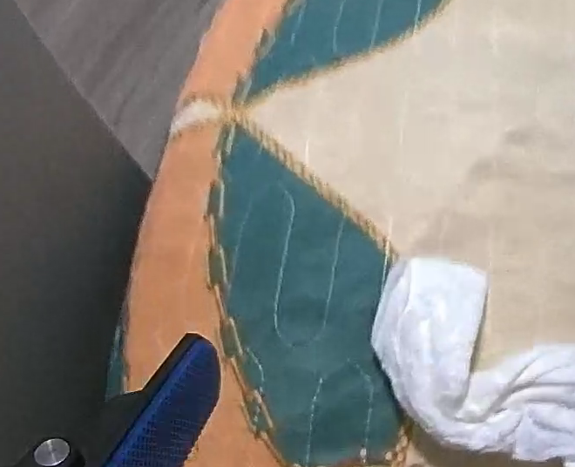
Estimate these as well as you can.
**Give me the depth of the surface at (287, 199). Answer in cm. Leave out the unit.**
21.1

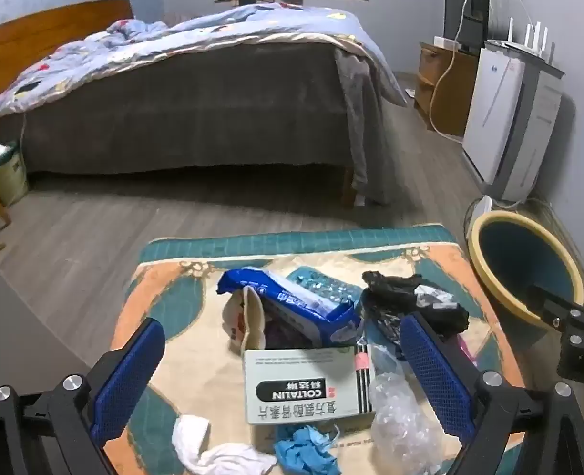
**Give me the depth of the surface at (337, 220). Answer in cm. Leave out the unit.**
86.1

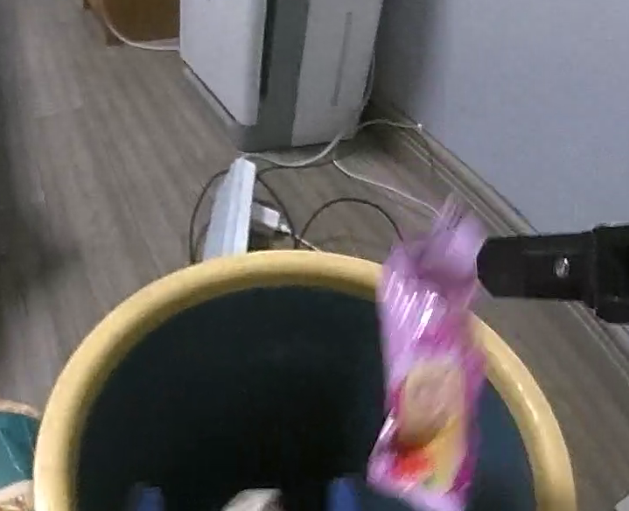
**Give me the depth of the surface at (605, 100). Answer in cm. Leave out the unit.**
59.5

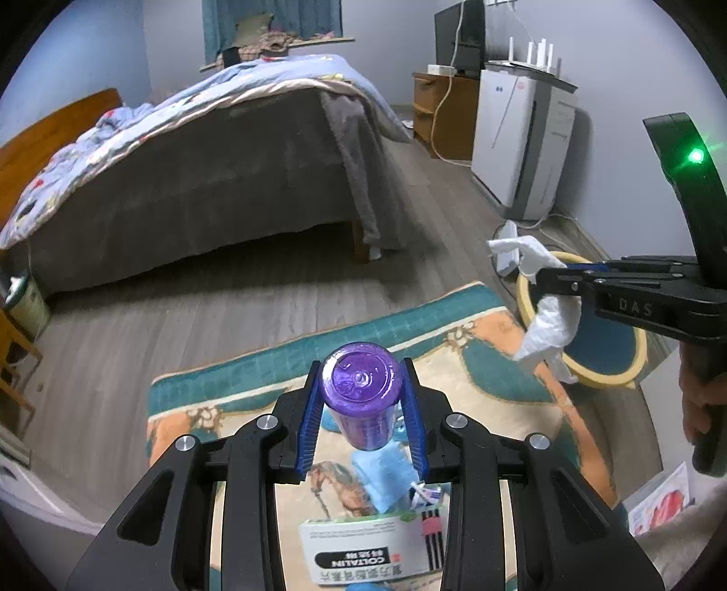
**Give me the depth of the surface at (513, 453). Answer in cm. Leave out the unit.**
6.3

